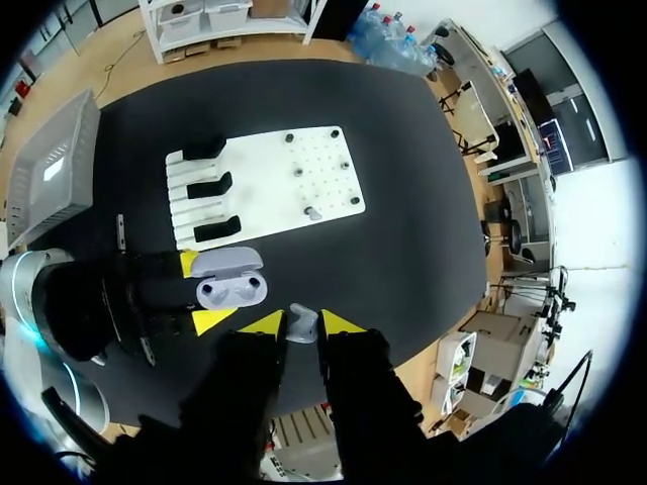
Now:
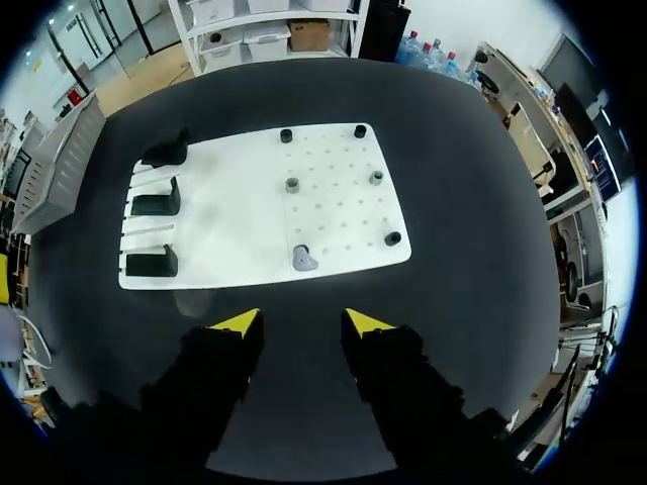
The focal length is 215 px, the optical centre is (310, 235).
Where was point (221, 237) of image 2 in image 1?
[259, 206]
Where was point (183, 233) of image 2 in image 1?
[230, 206]
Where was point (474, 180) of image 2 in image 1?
[408, 160]
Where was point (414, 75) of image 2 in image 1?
[373, 76]
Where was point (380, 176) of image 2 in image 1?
[347, 164]
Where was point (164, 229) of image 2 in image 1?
[212, 206]
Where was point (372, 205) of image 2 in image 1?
[343, 181]
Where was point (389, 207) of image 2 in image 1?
[352, 182]
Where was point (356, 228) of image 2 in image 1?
[335, 195]
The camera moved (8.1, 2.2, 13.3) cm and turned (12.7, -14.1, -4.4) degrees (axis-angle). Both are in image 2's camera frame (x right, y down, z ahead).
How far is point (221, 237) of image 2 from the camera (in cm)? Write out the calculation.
Match in image 1: (259, 206)
Lens distortion: small
Without the rotation = (259, 206) rotated by (-12.7, 14.1, 4.4) degrees = (314, 253)
Shift in x = 314 − 221 = 93 px
Pixels from centre = 314 − 310 = 4 px
Depth = (focal length × move right − pixels from centre × move ahead) / shift = (215 × 8.1 − 4 × 13.3) / 93 = (1741.5 − 53.2) / 93 = 1688.3 / 93 = 18.2 cm
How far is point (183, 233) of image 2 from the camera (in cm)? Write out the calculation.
Match in image 1: (230, 206)
Lens distortion: too large to triangulate
Estimated depth ≈ 17.6 cm
